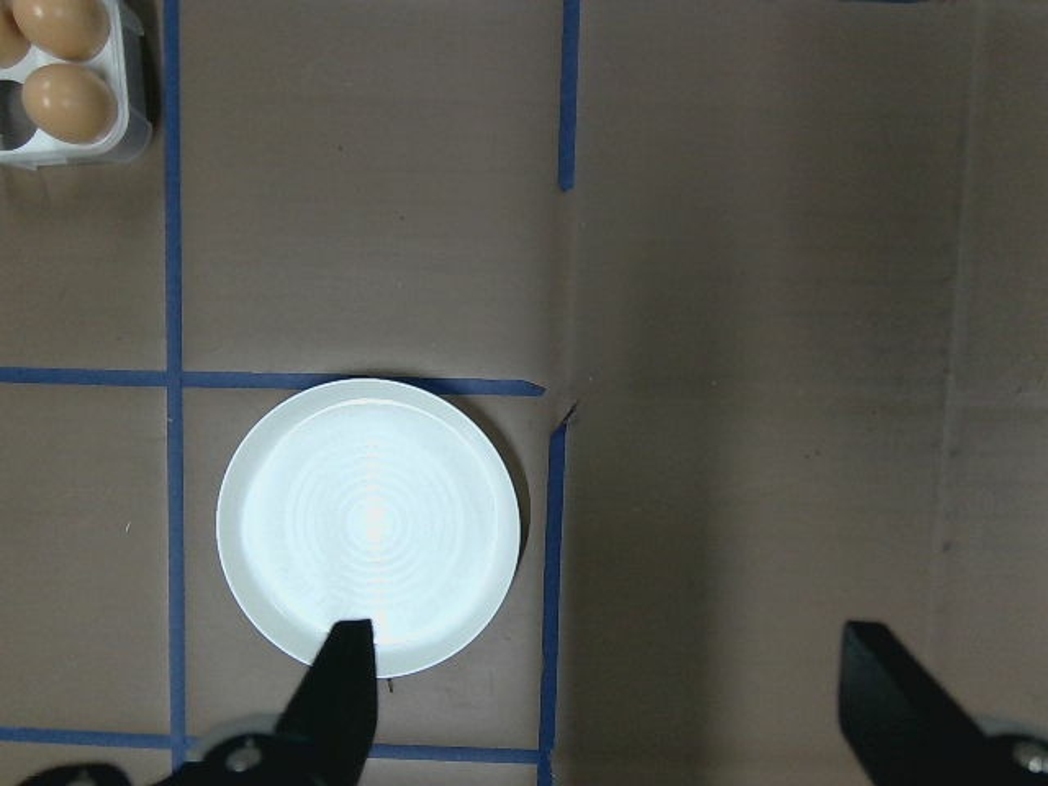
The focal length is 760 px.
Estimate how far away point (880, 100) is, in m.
0.438
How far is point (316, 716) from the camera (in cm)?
11.1
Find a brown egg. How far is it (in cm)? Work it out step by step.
Location: (67, 99)
Edge pixels: (68, 64), (68, 141)
Apparent span = 141 - 64 = 77 px
Real span ~ 4.0 cm
Depth = focal length * real span / apparent span = 760 * 4.0 / 77 = 39.5 cm
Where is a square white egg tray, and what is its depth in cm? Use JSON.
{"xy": [118, 64], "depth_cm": 42.0}
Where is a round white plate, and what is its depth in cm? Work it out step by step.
Location: (369, 500)
Edge pixels: (220, 497), (518, 553)
Apparent span = sqrt((518 - 220)**2 + (553 - 497)**2) = 303 px
Real span ~ 18.1 cm
Depth = focal length * real span / apparent span = 760 * 18.1 / 303 = 45.4 cm
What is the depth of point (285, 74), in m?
0.446
